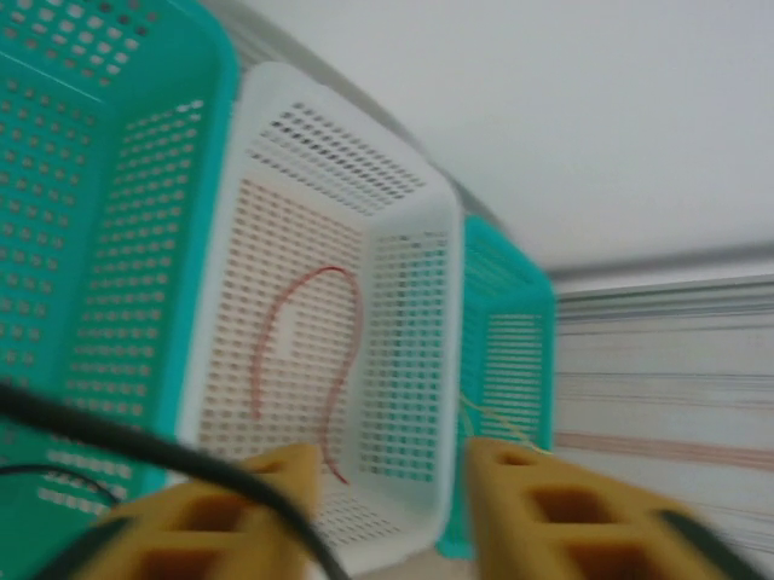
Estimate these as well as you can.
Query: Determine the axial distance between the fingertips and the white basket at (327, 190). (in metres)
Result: 0.394 metres in the pointing direction.
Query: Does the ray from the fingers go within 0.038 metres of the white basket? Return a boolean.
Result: False
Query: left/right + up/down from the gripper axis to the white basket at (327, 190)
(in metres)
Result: Go 0.059 metres to the left and 0.048 metres down.
